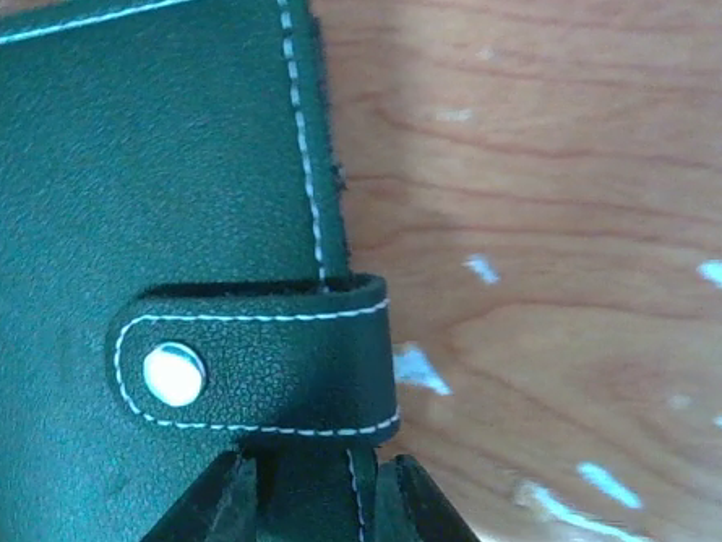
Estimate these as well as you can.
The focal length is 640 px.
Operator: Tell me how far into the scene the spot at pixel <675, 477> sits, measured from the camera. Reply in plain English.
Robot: From where the picture was taken, the spot at pixel <675, 477> is about 9.8 centimeters away.
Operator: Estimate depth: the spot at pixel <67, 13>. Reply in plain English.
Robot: Relative to the camera, the spot at pixel <67, 13> sits at a depth of 8.3 centimeters.
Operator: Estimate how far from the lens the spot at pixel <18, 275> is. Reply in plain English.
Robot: The spot at pixel <18, 275> appears at a camera distance of 9.5 centimeters.
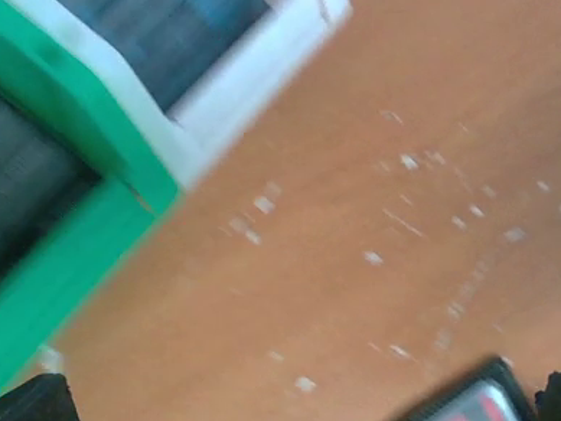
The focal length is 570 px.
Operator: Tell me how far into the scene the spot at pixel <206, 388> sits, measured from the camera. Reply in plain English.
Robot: From where the picture was taken, the spot at pixel <206, 388> is about 24.8 centimeters away.
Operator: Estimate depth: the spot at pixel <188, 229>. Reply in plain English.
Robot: Relative to the camera, the spot at pixel <188, 229> sits at a depth of 26.2 centimeters.
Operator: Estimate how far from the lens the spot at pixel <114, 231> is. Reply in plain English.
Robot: The spot at pixel <114, 231> appears at a camera distance of 21.8 centimeters.
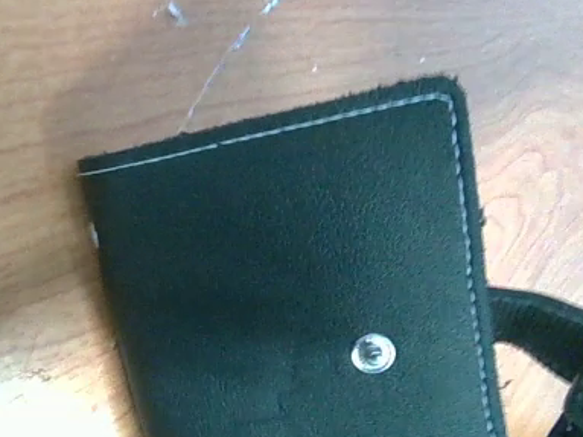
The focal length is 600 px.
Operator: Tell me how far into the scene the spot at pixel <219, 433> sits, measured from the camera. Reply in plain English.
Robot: From where the picture was taken, the spot at pixel <219, 433> is about 12.5 centimeters away.
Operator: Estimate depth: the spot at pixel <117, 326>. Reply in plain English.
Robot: Relative to the camera, the spot at pixel <117, 326> sits at a depth of 12.5 centimeters.
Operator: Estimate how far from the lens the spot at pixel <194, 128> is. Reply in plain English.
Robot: The spot at pixel <194, 128> appears at a camera distance of 15.1 centimeters.
